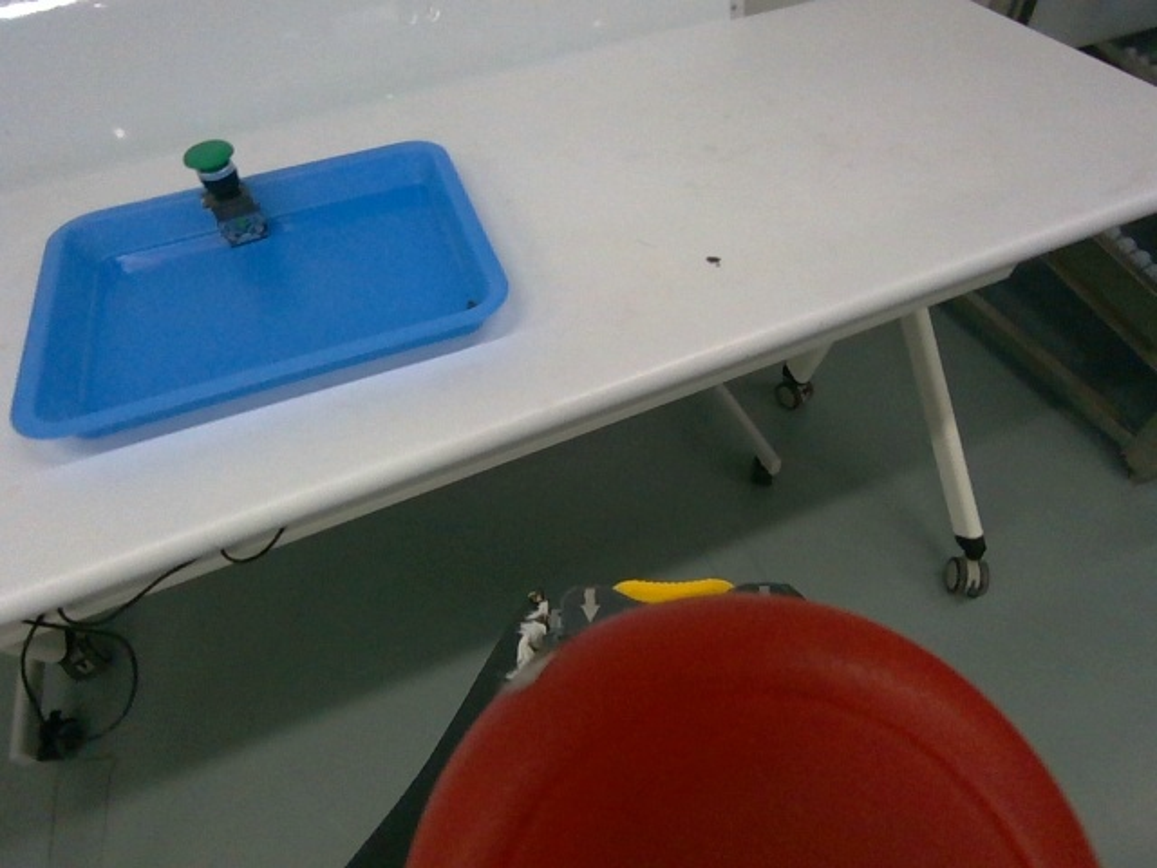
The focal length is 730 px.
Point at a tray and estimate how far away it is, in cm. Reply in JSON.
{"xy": [158, 320], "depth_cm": 55.2}
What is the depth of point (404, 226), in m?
0.61
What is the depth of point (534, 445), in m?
0.51
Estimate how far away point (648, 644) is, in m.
0.08
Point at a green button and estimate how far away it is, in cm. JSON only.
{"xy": [210, 154], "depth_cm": 55.5}
